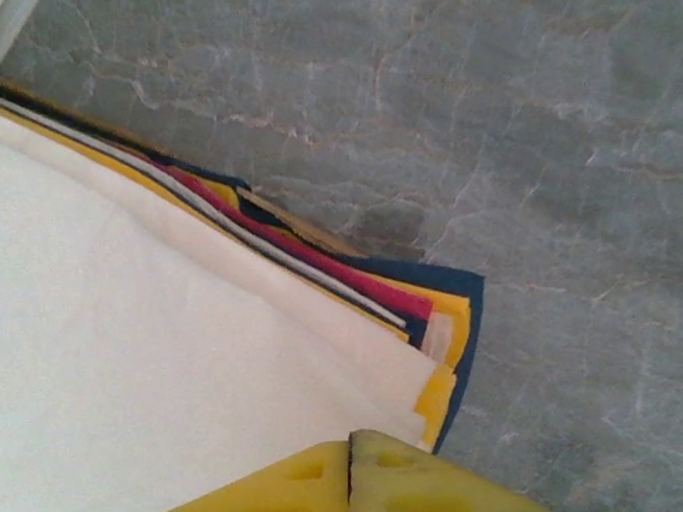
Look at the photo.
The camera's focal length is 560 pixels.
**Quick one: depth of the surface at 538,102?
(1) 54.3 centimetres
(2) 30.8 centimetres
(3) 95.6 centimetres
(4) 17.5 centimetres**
4

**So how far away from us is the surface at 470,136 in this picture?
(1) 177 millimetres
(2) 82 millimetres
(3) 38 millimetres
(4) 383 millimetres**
1

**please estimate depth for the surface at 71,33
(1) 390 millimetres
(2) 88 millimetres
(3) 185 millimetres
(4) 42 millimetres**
3

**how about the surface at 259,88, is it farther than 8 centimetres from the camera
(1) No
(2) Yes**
2

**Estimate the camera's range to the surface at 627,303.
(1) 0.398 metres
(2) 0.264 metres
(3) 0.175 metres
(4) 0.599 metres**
3

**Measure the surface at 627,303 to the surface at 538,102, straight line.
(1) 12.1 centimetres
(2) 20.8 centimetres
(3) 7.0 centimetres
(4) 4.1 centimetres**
3

